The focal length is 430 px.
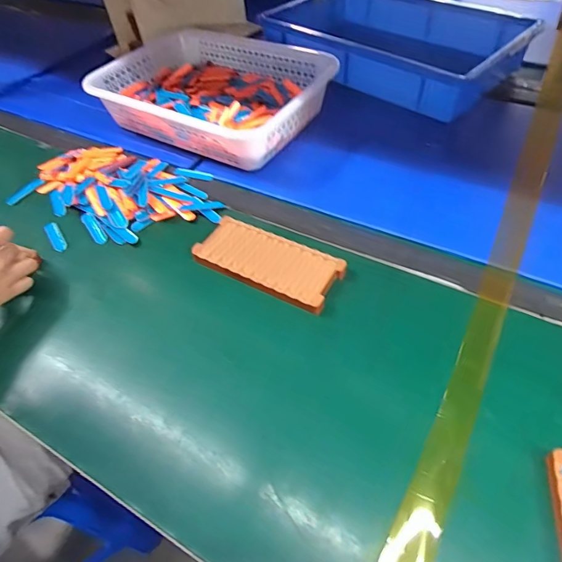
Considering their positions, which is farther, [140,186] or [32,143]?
[32,143]

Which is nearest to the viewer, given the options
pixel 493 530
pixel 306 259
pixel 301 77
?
pixel 493 530

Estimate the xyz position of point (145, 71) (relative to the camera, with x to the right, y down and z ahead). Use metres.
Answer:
(-0.240, -0.371, 0.758)

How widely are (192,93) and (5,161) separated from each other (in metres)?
0.342

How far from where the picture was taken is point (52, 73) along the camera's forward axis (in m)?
0.853

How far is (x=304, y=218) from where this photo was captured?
0.561m

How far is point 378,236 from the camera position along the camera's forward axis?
520 millimetres

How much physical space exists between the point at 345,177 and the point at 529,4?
36.83 inches

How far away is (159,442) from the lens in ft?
1.261

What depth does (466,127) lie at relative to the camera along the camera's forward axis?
672 mm

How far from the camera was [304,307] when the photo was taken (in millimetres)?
462

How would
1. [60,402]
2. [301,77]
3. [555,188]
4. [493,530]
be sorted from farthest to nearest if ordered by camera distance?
[301,77] > [555,188] > [60,402] > [493,530]

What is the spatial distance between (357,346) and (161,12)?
0.761 metres

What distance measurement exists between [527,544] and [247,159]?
20.46 inches

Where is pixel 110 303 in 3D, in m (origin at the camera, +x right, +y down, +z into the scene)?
(-0.197, 0.026, 0.494)

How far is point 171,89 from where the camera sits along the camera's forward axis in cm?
74.9

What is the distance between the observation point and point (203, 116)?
0.671 metres

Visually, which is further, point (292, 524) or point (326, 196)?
point (326, 196)

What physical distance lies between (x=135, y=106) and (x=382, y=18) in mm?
563

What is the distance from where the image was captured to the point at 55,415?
0.389 metres

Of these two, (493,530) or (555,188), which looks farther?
(555,188)

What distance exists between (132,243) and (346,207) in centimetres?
29.4

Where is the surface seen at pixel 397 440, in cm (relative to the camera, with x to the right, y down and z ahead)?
(10.3, 14.1, 37.9)
